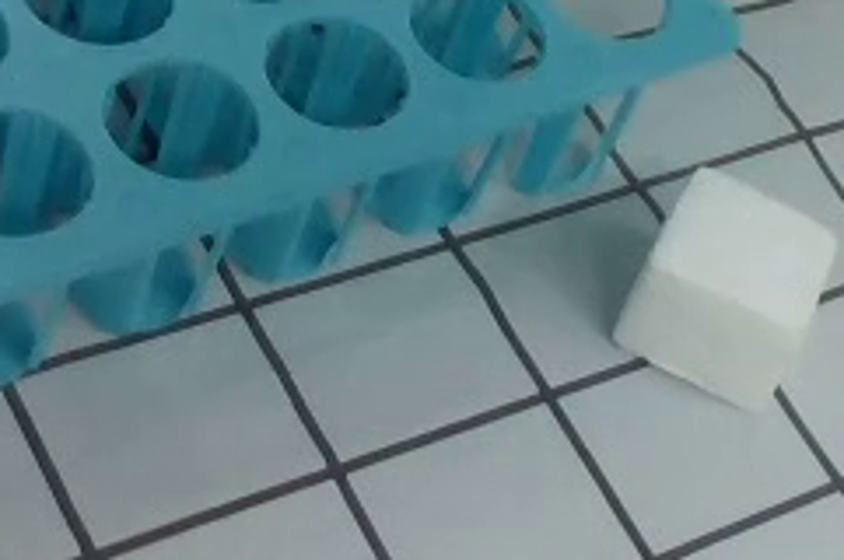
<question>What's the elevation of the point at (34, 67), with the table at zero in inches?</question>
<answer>About 2.0 in</answer>
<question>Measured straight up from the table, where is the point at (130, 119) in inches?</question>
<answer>About 1.4 in</answer>
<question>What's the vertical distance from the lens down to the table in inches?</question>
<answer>About 13.0 in</answer>
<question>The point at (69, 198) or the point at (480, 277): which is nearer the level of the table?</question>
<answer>The point at (480, 277)</answer>
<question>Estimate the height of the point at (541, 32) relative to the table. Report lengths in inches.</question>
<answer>About 2.0 in</answer>
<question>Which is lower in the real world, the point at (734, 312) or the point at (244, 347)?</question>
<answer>The point at (244, 347)</answer>
